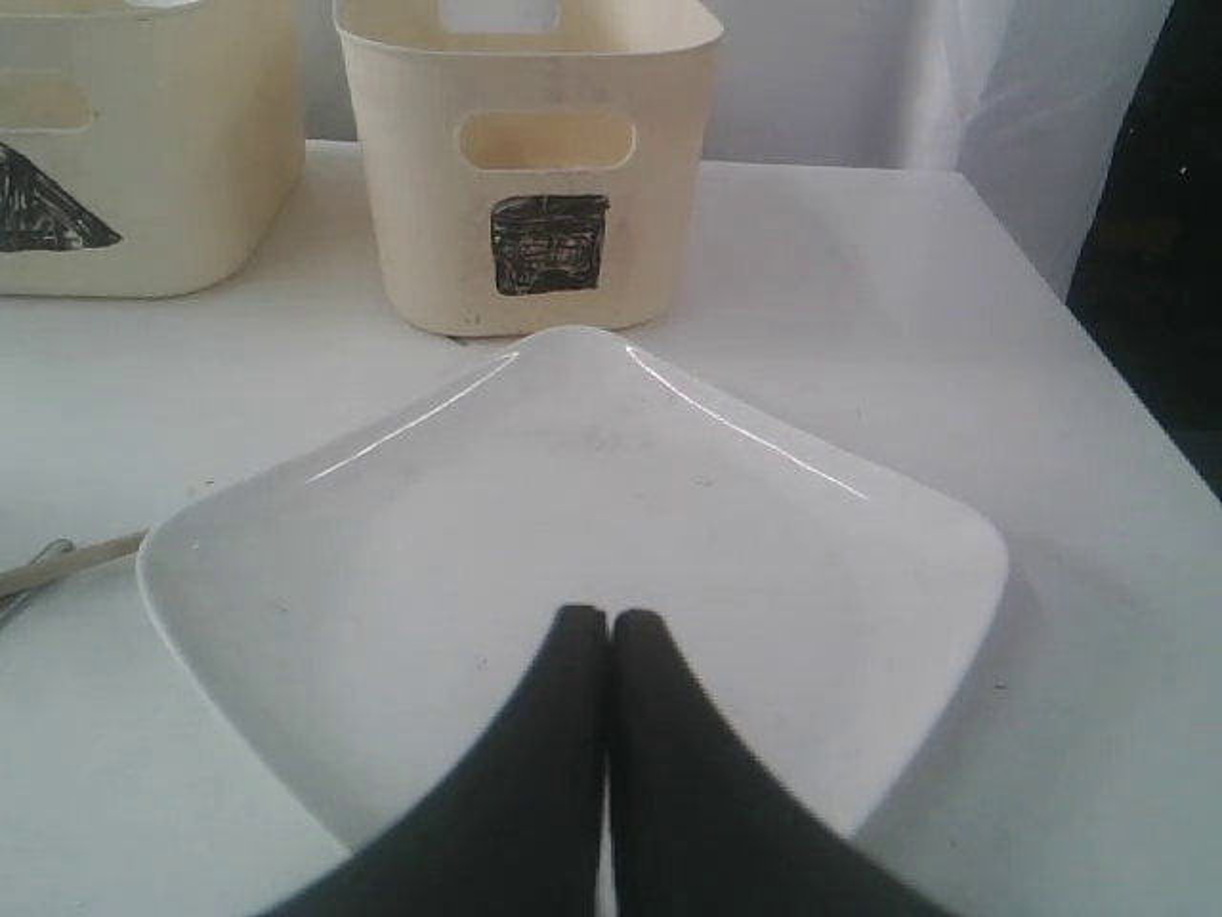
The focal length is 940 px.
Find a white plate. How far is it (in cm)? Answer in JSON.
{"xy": [571, 480], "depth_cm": 40.8}
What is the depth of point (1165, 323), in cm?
122.0
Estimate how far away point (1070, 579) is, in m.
0.377
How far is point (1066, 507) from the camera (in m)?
0.414
